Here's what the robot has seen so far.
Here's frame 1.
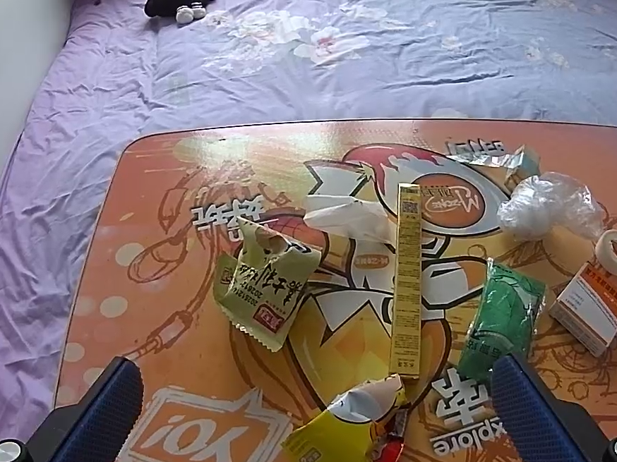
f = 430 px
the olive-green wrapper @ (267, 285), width That'd be about 5.3 centimeters.
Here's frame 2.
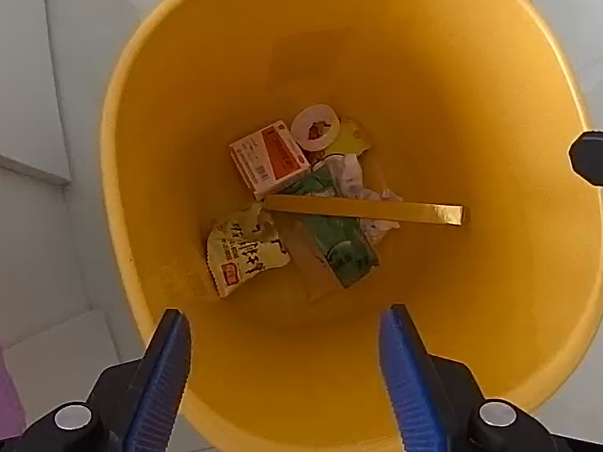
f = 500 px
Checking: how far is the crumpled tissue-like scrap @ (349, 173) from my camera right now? I'd say 38.3 centimeters.
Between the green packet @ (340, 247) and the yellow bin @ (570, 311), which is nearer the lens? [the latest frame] It looks like the yellow bin is nearer.
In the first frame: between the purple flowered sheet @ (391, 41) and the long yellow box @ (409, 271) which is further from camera The purple flowered sheet is deeper.
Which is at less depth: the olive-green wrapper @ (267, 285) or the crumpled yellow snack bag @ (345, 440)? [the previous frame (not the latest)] The crumpled yellow snack bag is nearer the lens.
